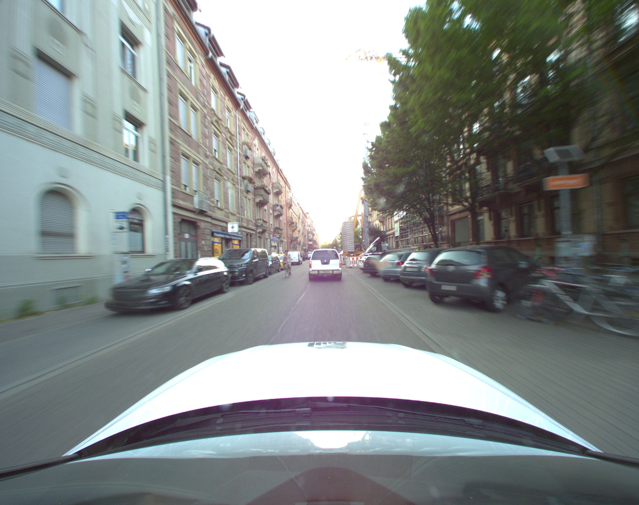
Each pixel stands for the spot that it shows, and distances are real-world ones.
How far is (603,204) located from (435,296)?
10.3m

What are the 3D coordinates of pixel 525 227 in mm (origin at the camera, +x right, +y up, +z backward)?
(12493, 1429, -14829)

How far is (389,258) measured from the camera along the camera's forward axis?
1188 centimetres

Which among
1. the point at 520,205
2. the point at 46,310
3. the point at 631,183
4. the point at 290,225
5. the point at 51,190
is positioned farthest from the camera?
the point at 290,225

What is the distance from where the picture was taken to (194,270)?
751cm

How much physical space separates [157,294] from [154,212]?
695 centimetres

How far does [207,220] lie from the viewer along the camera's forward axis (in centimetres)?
1570

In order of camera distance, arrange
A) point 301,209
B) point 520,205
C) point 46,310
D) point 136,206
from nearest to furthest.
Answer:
1. point 46,310
2. point 136,206
3. point 520,205
4. point 301,209

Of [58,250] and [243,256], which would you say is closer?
[58,250]

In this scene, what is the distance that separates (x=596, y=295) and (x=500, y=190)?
16.1 meters

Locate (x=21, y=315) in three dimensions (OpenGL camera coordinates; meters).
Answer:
(-7.77, -1.62, -6.13)

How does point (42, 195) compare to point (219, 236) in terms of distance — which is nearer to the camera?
point (42, 195)

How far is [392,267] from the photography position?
441 inches

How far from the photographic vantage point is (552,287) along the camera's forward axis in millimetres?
4385

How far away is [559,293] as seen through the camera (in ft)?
14.1

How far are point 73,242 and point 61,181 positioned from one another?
73.6 inches

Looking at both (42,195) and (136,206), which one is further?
(136,206)

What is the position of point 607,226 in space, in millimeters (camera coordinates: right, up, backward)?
(12158, 1050, -10253)

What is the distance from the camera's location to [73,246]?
777 cm

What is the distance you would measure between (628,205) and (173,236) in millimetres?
22069

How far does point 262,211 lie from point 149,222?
19068mm

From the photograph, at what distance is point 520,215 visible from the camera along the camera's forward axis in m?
14.8

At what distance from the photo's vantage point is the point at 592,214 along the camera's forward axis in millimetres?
10678
